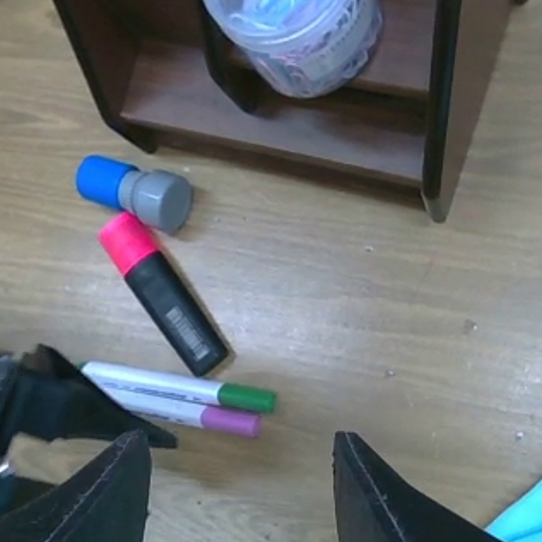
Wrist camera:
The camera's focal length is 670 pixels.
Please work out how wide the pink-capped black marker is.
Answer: 1.0 inches
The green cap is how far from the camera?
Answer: 14.3 inches
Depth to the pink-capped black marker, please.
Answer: 15.1 inches
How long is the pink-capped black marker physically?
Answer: 4.2 inches
